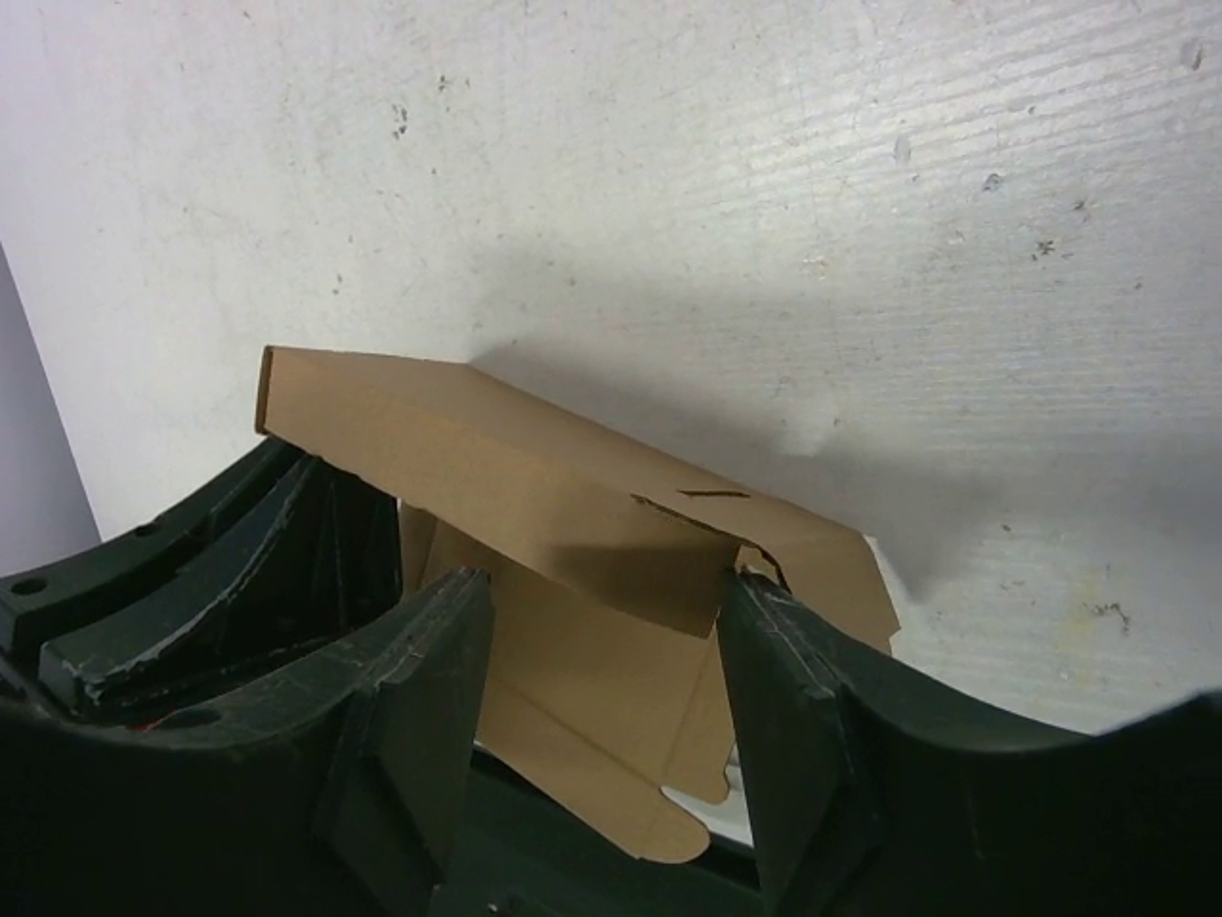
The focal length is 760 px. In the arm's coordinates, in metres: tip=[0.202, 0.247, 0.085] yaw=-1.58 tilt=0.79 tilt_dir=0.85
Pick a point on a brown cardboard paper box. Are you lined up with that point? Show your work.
Brown cardboard paper box: at (608, 539)
Spot straight below the gripper: (611, 538)
Gap right in the picture ≈ -0.001 m
Gap up in the picture ≈ -0.001 m
Picture right, in the arm's axes = (cos(yaw), sin(yaw)) = (cos(-1.58), sin(-1.58)) = (-0.009, -1.000)
Picture up, in the arm's axes = (-sin(yaw), cos(yaw)) = (1.000, -0.009)
Move = gap right × picture right + gap up × picture up = -0.001 × (-0.009, -1.000) + (-0.001) × (1.000, -0.009) = (-0.001, 0.001) m
Target = tip + move = (0.202, 0.247) + (-0.001, 0.001) = (0.201, 0.248) m
Distance to move = √((-0.001)² + 0.001²) = 0.001 m
Lined up (within 0.02 m)? 0.001 < 0.02, so yes
